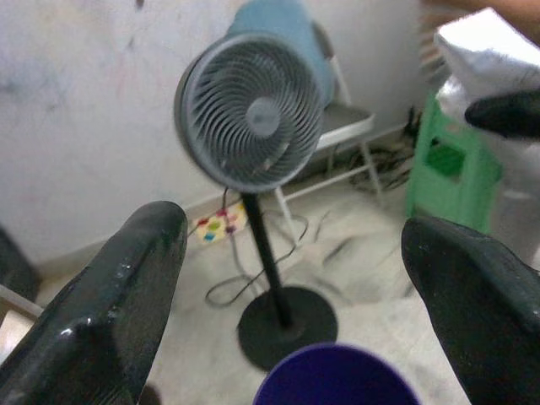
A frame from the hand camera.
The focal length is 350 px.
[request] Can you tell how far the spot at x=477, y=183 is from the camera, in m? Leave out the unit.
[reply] 0.958
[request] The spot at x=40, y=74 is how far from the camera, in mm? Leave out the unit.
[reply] 1037
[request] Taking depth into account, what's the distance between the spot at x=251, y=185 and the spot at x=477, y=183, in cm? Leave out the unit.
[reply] 71.4
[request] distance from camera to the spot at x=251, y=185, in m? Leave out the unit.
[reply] 0.590
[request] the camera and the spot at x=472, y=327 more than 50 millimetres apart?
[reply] Yes.
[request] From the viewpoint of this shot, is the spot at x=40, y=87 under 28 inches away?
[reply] No.
